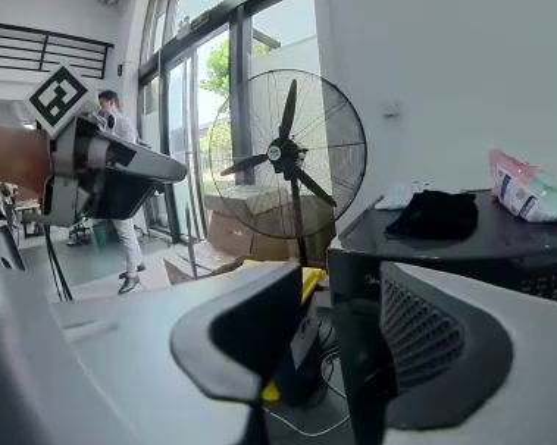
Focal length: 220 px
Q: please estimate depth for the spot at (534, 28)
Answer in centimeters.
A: It's about 28.6 centimeters away.
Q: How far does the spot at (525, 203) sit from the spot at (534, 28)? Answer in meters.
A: Around 0.978 meters.
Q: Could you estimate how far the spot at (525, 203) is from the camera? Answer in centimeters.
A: Close to 26.4 centimeters.
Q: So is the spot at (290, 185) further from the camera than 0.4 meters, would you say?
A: yes
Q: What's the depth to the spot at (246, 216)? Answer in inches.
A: Roughly 52.9 inches.
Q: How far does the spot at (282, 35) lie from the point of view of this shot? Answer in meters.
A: That's 1.373 meters.
